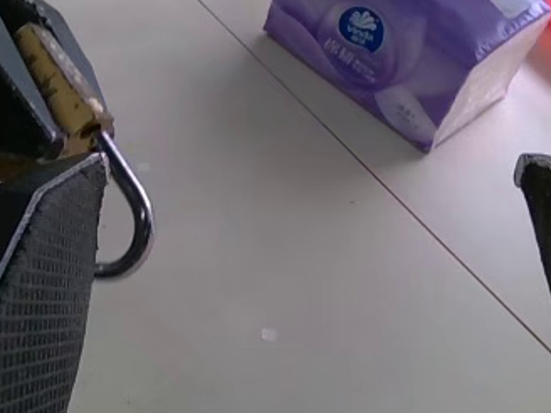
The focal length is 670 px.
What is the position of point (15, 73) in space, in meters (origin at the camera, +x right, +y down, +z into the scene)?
(-0.046, -0.024, 0.114)

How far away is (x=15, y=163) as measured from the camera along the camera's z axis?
12.1cm

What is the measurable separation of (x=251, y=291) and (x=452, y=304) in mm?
85

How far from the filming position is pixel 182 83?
0.336 metres

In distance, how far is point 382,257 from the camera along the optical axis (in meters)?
0.292

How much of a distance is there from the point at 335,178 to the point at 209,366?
0.388 feet

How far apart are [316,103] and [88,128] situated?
9.23 inches

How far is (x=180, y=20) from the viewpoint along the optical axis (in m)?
0.365

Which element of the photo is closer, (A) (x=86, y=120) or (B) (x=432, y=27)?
(A) (x=86, y=120)

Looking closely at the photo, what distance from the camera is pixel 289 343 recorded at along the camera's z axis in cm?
25.1

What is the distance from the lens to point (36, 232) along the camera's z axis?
0.236ft

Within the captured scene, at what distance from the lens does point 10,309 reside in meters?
0.065

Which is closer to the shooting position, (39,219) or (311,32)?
(39,219)

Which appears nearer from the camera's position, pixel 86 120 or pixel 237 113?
pixel 86 120

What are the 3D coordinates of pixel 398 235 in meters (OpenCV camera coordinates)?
(0.055, 0.013, 0.303)

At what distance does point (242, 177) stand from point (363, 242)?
2.41 inches

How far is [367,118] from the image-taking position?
13.70 inches

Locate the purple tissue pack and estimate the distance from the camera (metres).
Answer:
[419,27], 0.307 metres
